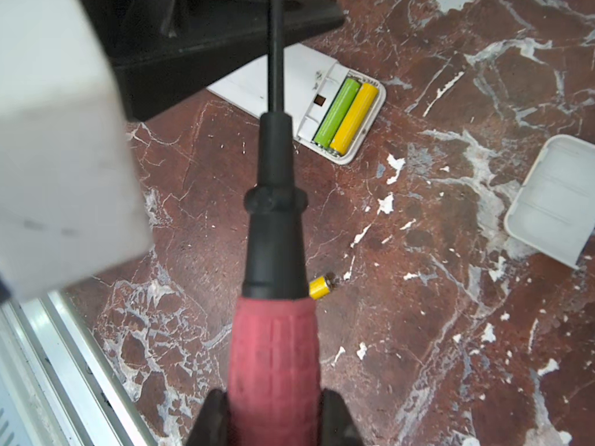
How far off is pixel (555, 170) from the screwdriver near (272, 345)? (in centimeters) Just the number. 19.5
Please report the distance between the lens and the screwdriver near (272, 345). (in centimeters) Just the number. 8.6
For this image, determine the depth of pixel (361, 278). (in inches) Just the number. 9.6
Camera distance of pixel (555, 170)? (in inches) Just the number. 8.4
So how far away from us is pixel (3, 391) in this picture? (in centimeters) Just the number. 33.3
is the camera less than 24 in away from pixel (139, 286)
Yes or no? Yes.
